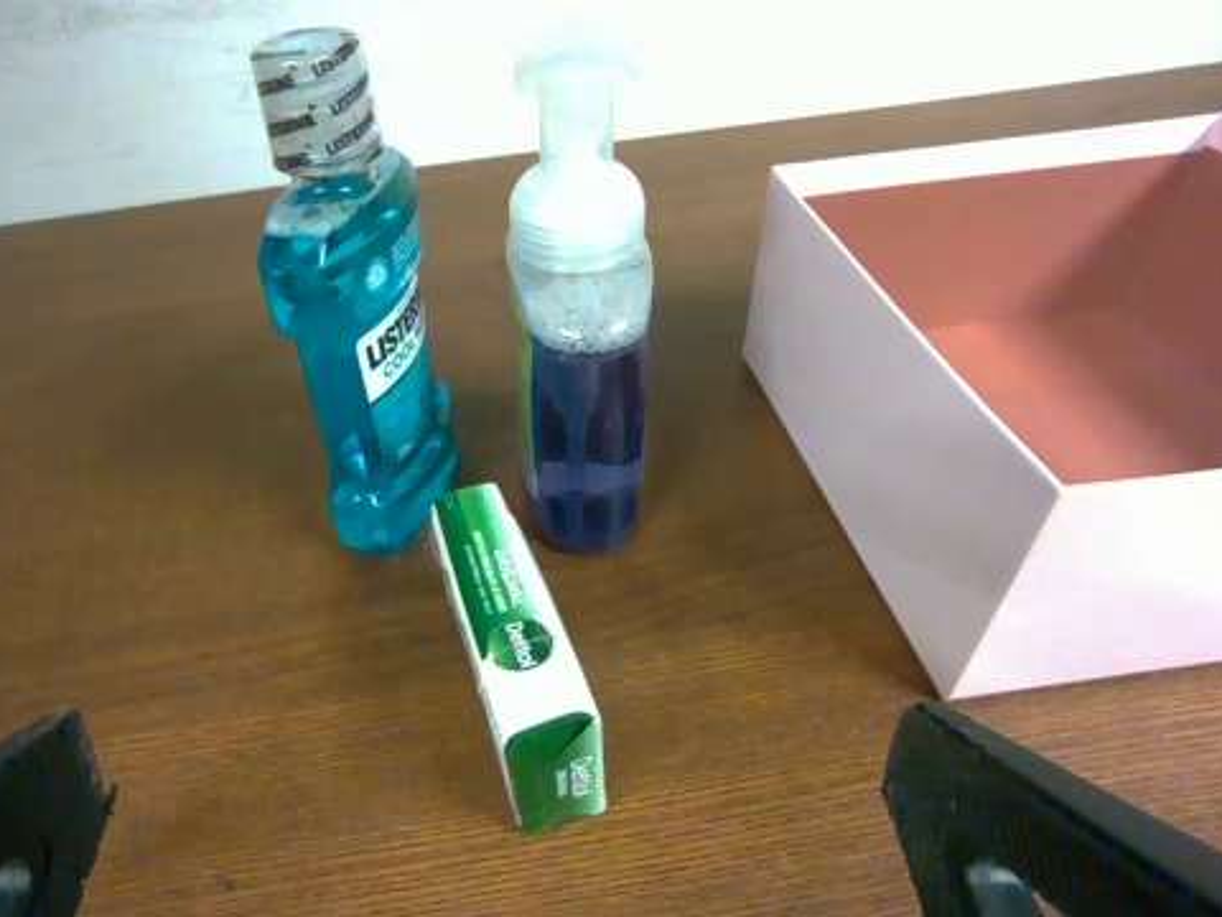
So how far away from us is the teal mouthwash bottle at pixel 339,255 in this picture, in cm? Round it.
The teal mouthwash bottle at pixel 339,255 sits about 24 cm away.
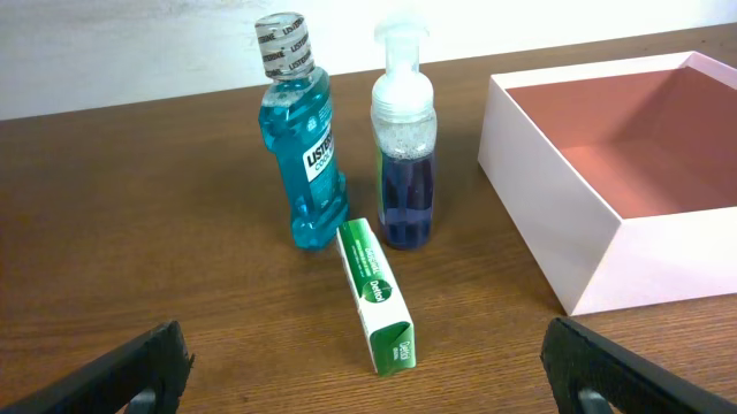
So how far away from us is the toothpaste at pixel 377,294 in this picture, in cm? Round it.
The toothpaste at pixel 377,294 sits about 21 cm away.
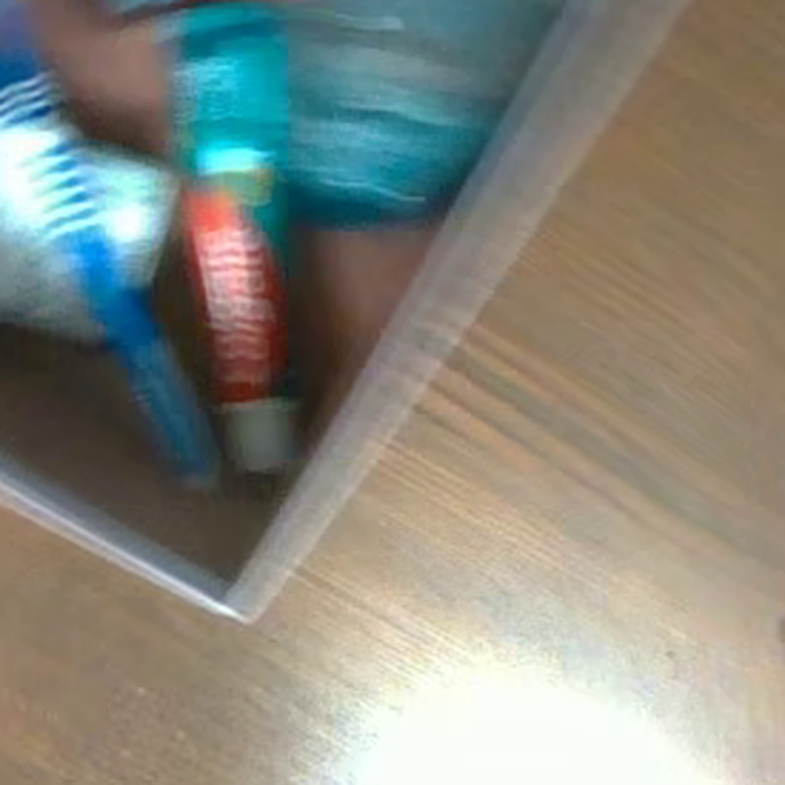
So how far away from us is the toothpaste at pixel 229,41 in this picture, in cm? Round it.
The toothpaste at pixel 229,41 sits about 29 cm away.
